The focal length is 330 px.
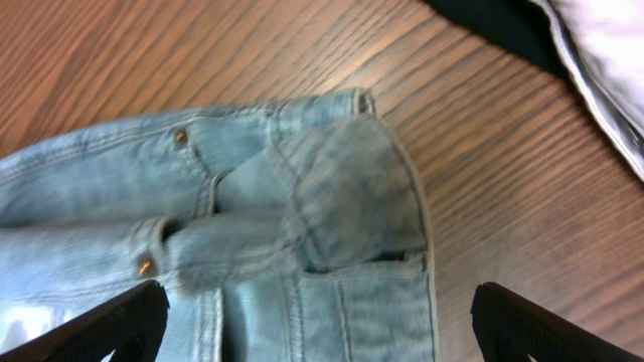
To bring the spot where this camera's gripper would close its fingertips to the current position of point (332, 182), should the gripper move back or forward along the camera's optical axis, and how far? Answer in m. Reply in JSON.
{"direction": "forward", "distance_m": 0.080}

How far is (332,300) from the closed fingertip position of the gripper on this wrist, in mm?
95

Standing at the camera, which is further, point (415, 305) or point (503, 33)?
point (415, 305)

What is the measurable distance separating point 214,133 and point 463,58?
0.138m

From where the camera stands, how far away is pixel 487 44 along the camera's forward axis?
0.156 m

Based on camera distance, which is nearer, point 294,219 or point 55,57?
point 294,219

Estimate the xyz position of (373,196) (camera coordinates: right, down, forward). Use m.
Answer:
(0.029, 0.009, 0.175)

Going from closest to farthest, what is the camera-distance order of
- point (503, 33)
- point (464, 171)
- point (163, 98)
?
point (503, 33) → point (464, 171) → point (163, 98)

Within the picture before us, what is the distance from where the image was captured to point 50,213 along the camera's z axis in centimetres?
22.2

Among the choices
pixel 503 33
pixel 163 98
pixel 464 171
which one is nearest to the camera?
pixel 503 33

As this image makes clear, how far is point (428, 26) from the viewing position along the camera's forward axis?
16.1cm

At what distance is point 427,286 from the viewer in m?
0.177

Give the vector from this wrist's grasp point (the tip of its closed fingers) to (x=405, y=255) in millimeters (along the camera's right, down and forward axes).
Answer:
(47, 7, 82)

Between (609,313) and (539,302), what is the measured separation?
0.103ft

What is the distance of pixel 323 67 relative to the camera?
17.4 centimetres

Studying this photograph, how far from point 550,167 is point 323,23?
135mm

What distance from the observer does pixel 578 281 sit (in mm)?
163

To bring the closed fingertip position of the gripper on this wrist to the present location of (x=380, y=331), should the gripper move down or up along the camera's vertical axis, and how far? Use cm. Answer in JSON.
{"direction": "down", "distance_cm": 5.1}

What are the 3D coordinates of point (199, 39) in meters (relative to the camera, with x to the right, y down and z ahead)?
(-0.068, -0.080, 0.185)

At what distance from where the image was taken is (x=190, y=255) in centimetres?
18.3

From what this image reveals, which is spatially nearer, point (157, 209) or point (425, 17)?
point (425, 17)

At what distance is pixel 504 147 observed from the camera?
0.161 metres

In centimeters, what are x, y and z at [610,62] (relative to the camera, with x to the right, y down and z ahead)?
(10.9, -4.4, 12.2)

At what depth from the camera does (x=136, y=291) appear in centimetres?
8.2

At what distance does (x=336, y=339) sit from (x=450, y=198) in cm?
10.2

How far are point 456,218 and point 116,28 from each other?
22.6cm

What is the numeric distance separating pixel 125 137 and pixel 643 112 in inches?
10.16
